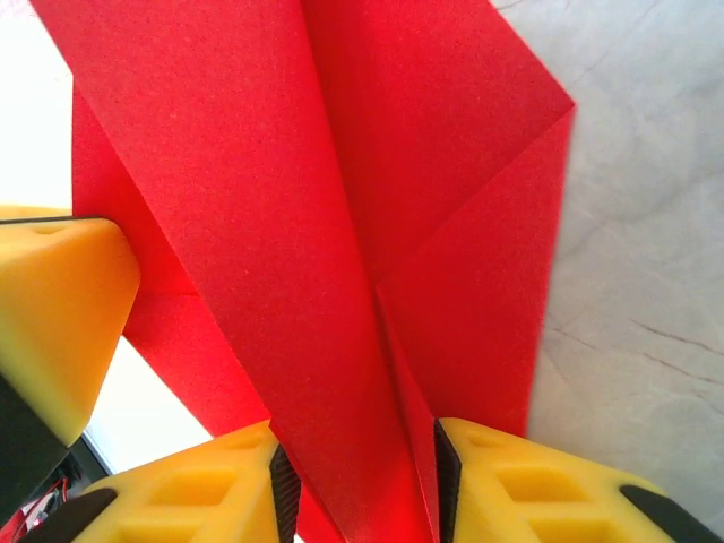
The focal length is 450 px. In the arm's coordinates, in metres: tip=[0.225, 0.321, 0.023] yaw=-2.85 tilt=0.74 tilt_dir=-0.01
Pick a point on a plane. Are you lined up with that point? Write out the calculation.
Plane: at (283, 204)
Where the gripper would land if lowered vertically: (363, 440)
Gap right in the image ≈ -0.009 m
Gap up in the image ≈ 0.049 m
Image right, in the arm's axes = (cos(yaw), sin(yaw)) = (cos(-2.85), sin(-2.85)) = (-0.958, -0.287)
Image up, in the arm's axes = (-sin(yaw), cos(yaw)) = (0.287, -0.958)
Move = gap right · image right + gap up · image up = -0.009 · (-0.958, -0.287) + 0.049 · (0.287, -0.958) = (0.023, -0.044) m
New position = tip + move = (0.225, 0.321) + (0.023, -0.044) = (0.248, 0.277) m
Distance to move = √(0.023² + (-0.044)²) = 0.050 m
Lined up (within 0.02 m)? 0.050 ≥ 0.02, so no
